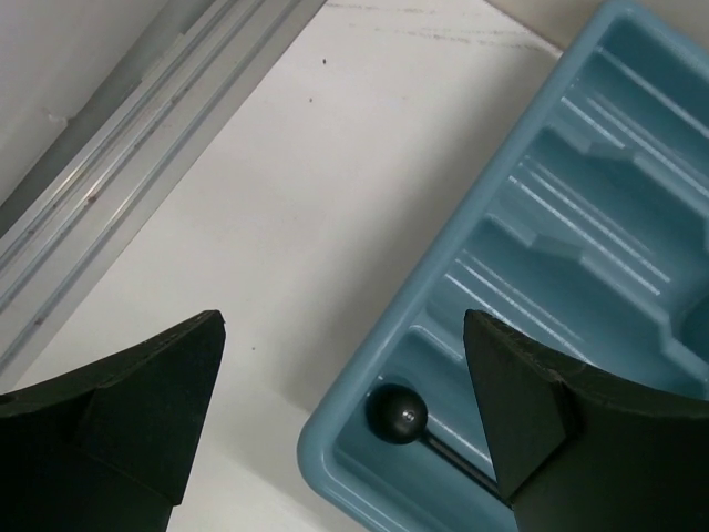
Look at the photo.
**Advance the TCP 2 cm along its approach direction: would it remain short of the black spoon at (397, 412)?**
Yes.

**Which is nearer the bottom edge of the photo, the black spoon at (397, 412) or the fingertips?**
The black spoon at (397, 412).

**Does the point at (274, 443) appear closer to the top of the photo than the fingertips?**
No.

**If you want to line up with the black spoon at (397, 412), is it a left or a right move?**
Right.

